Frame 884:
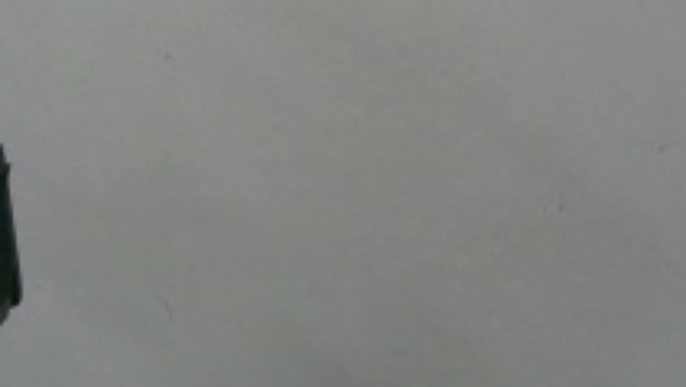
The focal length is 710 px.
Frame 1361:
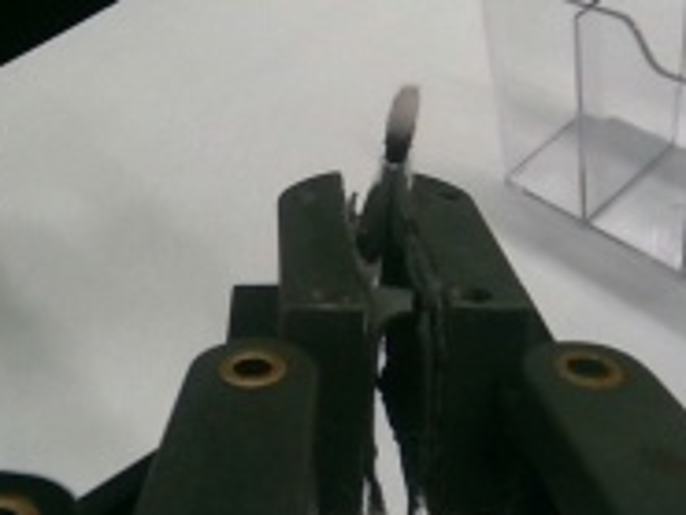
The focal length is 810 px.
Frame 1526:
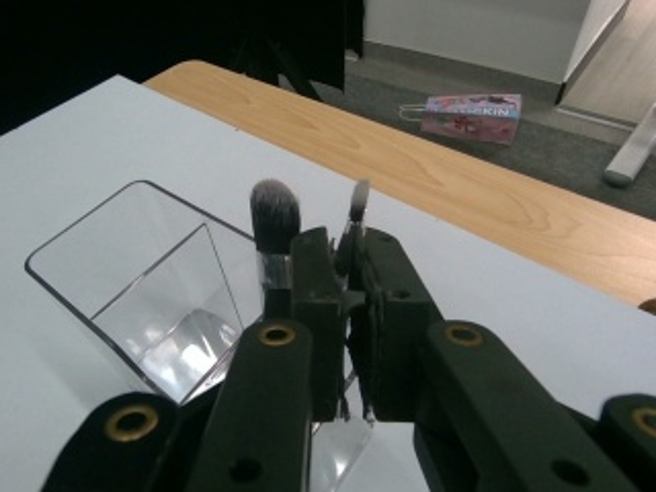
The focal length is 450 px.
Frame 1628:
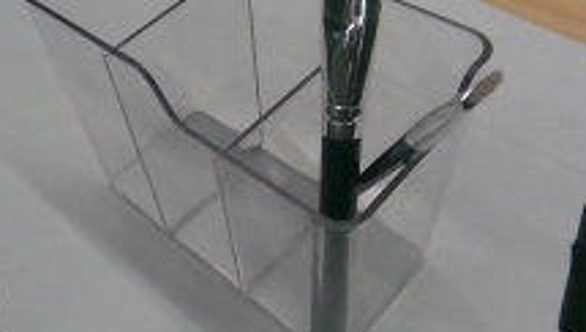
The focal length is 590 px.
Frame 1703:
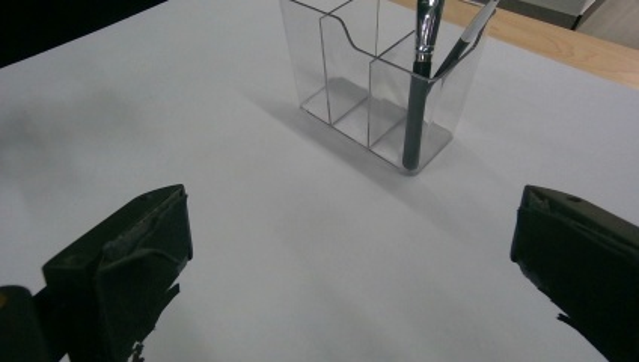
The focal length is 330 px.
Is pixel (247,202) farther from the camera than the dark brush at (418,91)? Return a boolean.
True
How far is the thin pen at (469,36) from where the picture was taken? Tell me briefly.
Looks like 179 millimeters.
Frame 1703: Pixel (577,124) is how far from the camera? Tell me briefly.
258 millimeters from the camera.
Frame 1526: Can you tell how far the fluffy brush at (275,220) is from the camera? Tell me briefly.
Looks like 146 millimeters.
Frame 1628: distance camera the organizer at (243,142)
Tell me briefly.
Depth: 164 millimeters.
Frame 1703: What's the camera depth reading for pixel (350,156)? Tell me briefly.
It's roughly 261 millimeters from the lens.
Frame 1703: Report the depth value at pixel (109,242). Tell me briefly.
About 61 millimeters.
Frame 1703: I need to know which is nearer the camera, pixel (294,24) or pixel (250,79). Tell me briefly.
That's pixel (294,24).
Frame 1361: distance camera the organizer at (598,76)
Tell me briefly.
Close to 253 millimeters.
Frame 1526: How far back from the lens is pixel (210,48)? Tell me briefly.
That's 1233 millimeters.
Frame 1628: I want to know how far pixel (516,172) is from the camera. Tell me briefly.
255 millimeters from the camera.
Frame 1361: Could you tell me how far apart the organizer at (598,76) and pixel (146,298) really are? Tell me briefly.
The distance is about 201 millimeters.
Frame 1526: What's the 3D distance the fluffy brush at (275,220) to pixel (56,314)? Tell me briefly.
My estimate is 205 millimeters.
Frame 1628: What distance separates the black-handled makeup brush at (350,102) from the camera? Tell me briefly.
It's 171 millimeters away.
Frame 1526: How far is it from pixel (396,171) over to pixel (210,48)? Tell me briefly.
It's about 1063 millimeters.
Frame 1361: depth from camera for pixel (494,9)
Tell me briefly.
Around 271 millimeters.
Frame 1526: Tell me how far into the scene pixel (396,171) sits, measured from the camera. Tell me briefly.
It's 378 millimeters away.
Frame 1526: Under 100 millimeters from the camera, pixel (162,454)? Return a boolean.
True
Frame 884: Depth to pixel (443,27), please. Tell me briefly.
The camera is 222 millimeters from pixel (443,27).
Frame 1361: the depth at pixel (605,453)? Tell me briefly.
That's 63 millimeters.
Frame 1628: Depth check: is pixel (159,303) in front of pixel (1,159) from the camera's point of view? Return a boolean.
True
